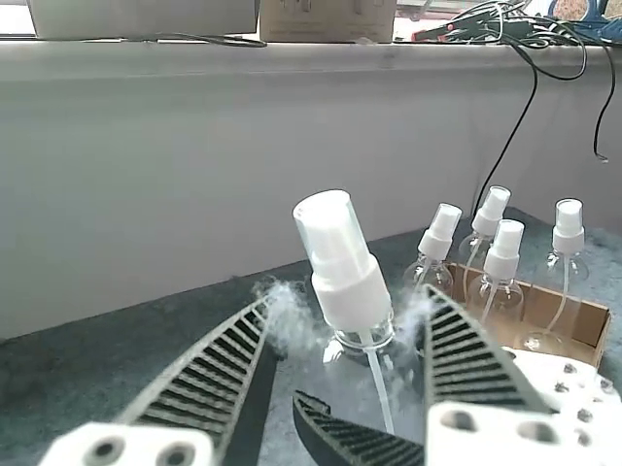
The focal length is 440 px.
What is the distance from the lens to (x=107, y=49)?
378 millimetres

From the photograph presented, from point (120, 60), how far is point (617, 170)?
37.20 inches

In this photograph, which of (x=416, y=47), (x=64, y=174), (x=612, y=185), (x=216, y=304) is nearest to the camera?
(x=64, y=174)

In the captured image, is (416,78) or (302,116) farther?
(416,78)

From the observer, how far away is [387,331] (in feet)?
0.356

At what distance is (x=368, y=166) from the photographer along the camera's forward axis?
59.3 centimetres

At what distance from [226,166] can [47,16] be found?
0.690 feet

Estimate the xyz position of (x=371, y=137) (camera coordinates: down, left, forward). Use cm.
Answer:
(-12.7, -7.9, 57.8)

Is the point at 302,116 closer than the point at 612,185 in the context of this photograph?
Yes

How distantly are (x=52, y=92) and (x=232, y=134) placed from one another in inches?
6.77

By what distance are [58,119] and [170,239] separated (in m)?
0.161

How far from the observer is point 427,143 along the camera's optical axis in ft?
2.062

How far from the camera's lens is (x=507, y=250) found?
0.327 metres

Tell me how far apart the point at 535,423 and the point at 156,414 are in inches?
2.79

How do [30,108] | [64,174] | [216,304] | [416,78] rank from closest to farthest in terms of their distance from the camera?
[30,108] → [64,174] → [216,304] → [416,78]

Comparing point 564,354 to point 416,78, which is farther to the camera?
point 416,78

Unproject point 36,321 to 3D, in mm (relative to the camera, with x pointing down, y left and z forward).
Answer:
(92, 284, 454)

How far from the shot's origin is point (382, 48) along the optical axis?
0.508 metres

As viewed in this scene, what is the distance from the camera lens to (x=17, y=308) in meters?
0.441

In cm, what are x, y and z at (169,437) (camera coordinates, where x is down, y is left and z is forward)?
(3.7, 2.6, 7.9)

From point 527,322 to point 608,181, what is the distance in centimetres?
66.9

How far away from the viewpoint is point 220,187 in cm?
50.2

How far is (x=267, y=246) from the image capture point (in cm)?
56.0
